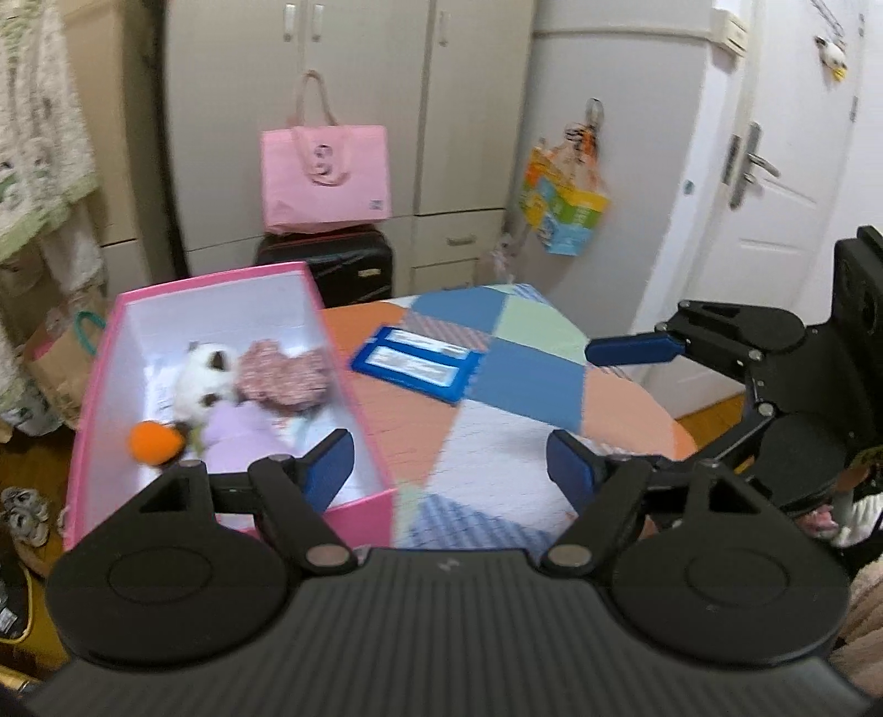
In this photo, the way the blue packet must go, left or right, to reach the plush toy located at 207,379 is left.
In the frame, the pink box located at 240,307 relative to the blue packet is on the left.
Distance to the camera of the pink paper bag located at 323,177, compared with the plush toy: farther.
